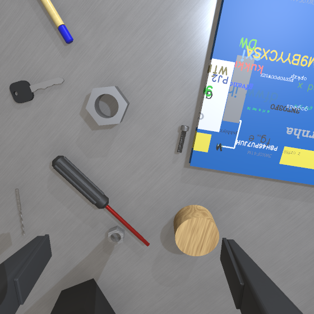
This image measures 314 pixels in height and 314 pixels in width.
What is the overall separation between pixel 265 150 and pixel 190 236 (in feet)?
0.355

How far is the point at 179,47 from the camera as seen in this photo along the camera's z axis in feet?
0.719

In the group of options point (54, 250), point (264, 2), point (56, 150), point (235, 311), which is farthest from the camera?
point (235, 311)

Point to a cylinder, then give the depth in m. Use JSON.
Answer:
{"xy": [195, 230], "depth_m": 0.237}

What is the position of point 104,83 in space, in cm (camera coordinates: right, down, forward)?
(-4.8, -6.7, 22.8)

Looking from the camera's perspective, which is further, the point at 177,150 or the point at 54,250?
the point at 54,250

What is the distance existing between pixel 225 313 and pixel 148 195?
6.98 inches

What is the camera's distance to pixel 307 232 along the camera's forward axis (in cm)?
26.7

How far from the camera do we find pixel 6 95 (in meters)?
0.231

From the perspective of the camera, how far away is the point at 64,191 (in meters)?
0.256

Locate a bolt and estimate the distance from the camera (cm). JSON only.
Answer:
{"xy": [182, 137], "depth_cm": 23.5}

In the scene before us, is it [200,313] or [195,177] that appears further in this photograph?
[200,313]

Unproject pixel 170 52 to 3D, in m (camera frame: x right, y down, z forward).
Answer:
(0.012, -0.093, 0.220)

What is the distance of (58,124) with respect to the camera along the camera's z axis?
0.238 meters

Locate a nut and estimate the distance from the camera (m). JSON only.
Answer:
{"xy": [96, 108], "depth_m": 0.221}

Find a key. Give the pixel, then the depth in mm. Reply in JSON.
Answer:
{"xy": [29, 89], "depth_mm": 227}

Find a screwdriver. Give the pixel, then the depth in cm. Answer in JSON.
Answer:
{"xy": [88, 189], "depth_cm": 24.0}

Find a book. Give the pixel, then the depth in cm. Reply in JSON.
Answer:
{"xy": [259, 92], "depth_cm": 21.9}

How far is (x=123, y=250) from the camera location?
10.81 inches

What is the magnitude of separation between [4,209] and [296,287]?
33.6cm

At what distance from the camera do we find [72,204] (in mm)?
260

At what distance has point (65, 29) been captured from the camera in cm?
21.0

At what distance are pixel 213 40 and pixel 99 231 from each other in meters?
0.220
